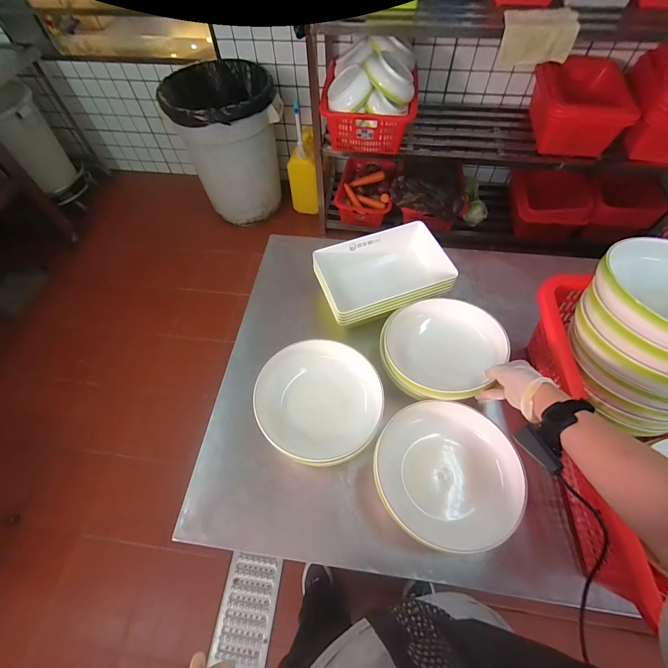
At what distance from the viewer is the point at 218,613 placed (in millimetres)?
1161

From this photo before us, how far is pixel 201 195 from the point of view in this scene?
2.229 m

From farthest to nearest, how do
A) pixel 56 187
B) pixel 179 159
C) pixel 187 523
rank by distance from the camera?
pixel 179 159
pixel 56 187
pixel 187 523

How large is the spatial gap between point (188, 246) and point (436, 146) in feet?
5.348

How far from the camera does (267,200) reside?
2.041 meters

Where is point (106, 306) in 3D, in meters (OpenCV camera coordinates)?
(-1.327, -0.161, 1.974)

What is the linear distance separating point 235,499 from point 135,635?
101.3 cm

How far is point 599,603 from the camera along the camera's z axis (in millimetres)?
562

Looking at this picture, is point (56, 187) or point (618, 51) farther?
point (56, 187)

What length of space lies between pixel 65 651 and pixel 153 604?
0.968 ft

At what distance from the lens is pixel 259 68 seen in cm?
173.4

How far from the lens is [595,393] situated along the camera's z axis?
0.594m

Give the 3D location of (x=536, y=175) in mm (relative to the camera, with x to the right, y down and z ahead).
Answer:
(1036, -813, 1729)

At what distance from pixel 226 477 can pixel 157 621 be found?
3.180 feet

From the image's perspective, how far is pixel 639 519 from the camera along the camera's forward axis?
1.227 feet

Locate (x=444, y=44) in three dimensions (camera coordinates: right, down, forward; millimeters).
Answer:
(534, -1398, 1633)

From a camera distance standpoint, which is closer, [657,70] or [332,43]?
[657,70]

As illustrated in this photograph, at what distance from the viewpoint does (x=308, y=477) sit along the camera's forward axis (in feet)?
2.187

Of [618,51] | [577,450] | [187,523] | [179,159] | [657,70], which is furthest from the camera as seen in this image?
[179,159]

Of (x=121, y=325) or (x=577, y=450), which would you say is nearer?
(x=577, y=450)

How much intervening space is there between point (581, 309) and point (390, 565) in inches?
21.89

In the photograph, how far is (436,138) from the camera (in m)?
1.968

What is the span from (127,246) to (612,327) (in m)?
2.437
